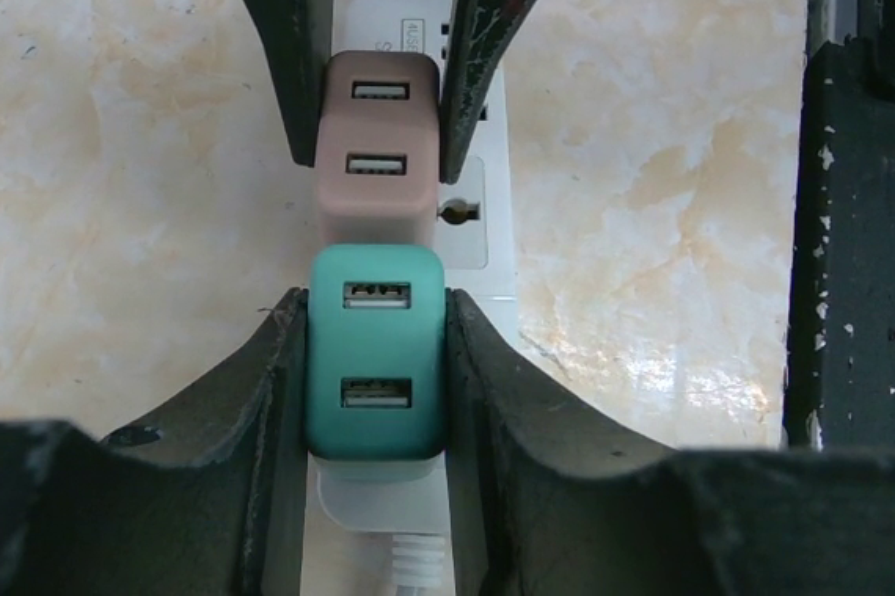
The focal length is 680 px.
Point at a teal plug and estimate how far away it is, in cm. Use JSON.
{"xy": [374, 419], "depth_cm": 11.6}
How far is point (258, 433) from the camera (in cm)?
7.5
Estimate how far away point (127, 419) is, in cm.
19.3
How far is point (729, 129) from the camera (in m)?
0.228
